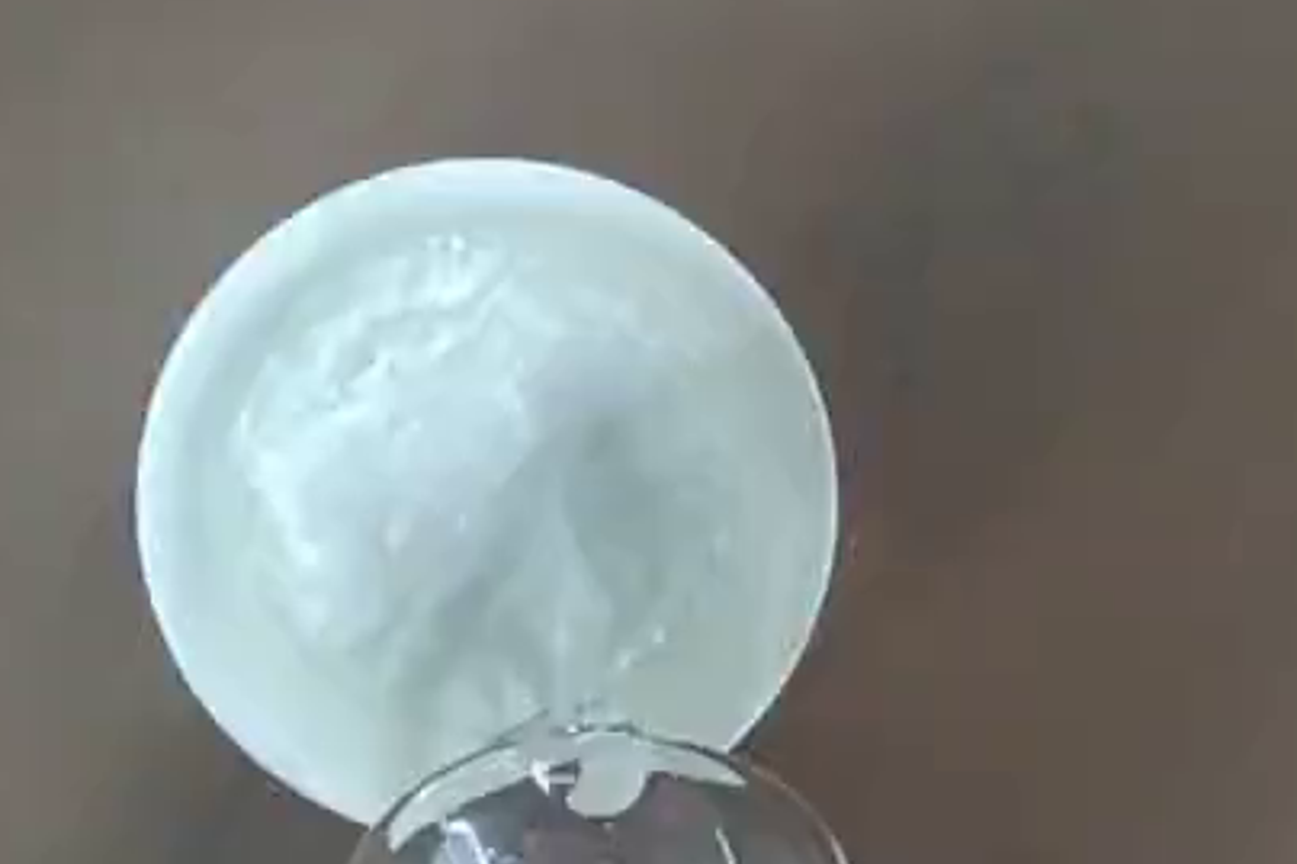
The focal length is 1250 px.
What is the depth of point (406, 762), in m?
0.223
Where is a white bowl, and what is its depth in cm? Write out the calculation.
Position in the image: (489, 454)
Edge pixels: (138, 547), (819, 403)
Size in the image = √((819 − 138)² + (547 − 403)²) = 696 px
True size ≈ 11.8 cm
Depth = focal length × true size ÷ size in the image = 1250 × 11.8 ÷ 696 = 21.2 cm
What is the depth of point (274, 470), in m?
0.218
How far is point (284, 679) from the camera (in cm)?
21.9
